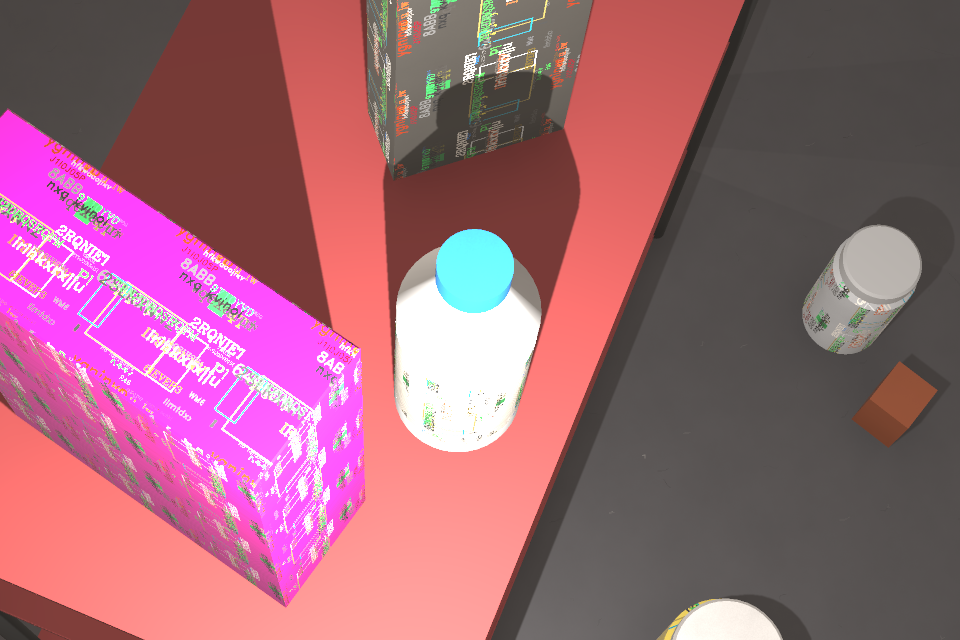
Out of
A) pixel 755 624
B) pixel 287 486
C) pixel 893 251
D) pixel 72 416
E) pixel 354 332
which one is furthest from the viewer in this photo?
pixel 893 251

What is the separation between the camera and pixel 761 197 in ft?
4.532

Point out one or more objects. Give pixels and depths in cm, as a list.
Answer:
- box (173, 368): 58.7 cm
- bottle (464, 341): 68.9 cm

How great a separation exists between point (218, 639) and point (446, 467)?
5.08 inches

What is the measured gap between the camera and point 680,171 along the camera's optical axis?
124.6cm

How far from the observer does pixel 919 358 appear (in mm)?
1343

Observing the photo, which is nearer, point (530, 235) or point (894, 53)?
point (530, 235)

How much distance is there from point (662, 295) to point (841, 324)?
0.469 feet

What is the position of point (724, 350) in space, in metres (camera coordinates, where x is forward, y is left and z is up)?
(1.336, -0.188, -0.023)

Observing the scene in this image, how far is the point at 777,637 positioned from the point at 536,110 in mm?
455

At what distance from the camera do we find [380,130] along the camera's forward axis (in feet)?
2.764

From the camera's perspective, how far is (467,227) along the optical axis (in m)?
0.847

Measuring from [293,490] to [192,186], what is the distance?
25.6cm

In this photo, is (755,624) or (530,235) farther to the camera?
(755,624)

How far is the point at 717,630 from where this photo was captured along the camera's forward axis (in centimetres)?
112.7

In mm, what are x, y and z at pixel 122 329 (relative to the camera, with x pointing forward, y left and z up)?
(591, 122, -3)

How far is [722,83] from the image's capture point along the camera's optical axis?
3.673ft

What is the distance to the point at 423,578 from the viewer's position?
788mm
